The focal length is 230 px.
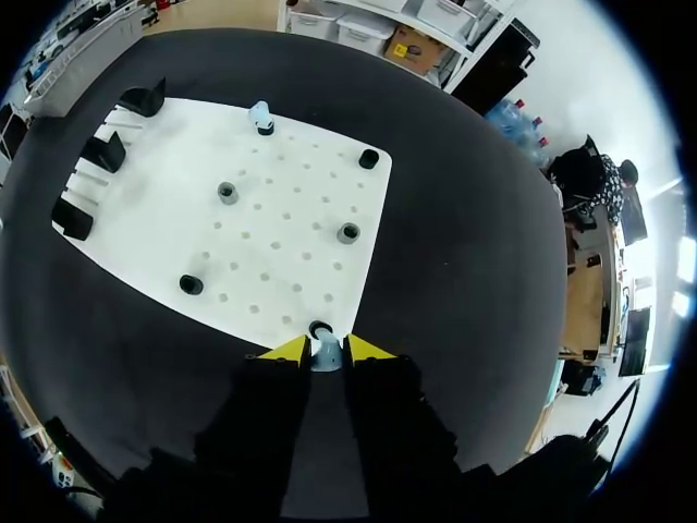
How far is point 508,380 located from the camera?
0.536ft

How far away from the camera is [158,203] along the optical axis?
0.122 meters

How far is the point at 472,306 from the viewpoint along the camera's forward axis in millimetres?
167

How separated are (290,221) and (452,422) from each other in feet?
0.700

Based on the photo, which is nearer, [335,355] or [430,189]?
[335,355]

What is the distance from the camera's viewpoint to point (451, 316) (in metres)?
0.160

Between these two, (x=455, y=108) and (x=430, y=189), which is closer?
(x=430, y=189)

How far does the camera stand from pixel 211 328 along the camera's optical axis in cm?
12.2

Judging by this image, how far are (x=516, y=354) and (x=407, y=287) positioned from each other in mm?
168

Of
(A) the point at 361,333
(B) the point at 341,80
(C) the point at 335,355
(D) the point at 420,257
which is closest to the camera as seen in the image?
(C) the point at 335,355

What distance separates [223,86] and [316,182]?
14.8 cm

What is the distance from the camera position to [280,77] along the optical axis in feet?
0.571

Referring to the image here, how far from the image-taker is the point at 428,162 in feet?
0.611

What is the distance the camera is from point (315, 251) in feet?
0.460

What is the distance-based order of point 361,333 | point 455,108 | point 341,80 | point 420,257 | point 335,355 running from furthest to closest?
point 455,108 > point 341,80 > point 420,257 > point 361,333 > point 335,355

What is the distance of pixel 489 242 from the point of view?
18.5cm

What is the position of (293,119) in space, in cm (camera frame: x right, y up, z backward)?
(-3.4, 11.2, -16.6)

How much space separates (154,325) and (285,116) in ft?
0.617

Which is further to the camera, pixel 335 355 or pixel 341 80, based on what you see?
pixel 341 80

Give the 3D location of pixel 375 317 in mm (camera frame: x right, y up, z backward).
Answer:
(27, -42, -147)

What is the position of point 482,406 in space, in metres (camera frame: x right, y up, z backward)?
(0.144, -0.149, -0.152)

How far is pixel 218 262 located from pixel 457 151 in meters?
0.241

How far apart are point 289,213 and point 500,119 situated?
1.904m
